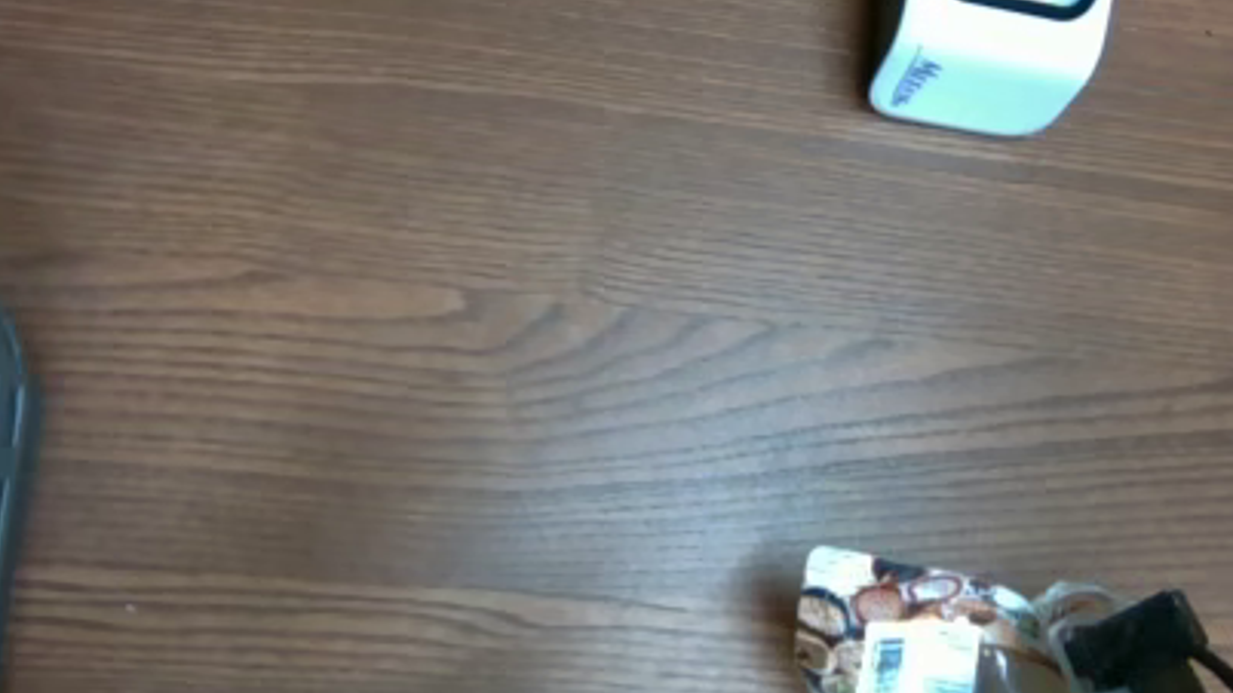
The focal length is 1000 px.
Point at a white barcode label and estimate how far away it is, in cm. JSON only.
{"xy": [924, 651], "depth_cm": 39.5}
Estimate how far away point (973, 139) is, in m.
0.471
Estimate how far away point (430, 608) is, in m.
0.398
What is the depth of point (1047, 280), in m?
0.468
